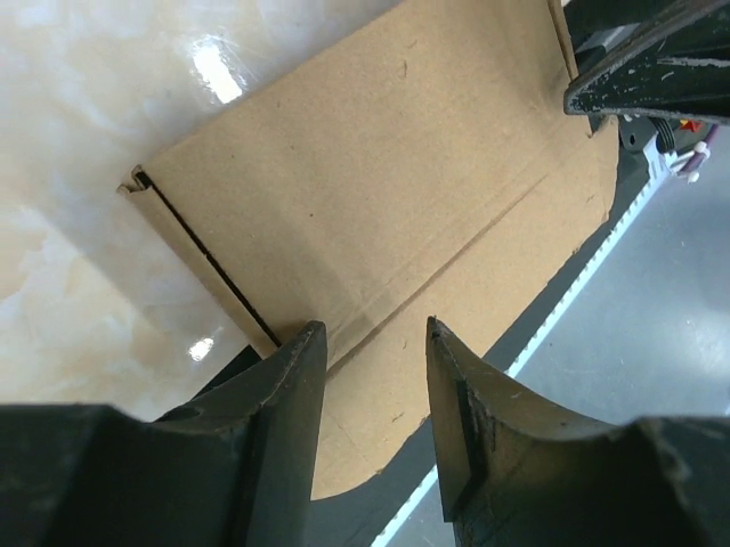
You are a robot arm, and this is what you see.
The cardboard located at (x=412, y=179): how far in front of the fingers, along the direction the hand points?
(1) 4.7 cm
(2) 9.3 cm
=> 1
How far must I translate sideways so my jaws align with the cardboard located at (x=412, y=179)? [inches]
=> Right 0.5 in
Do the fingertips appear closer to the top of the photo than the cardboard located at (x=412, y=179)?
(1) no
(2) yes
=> 1
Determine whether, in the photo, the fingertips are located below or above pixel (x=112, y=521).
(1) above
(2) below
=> 1
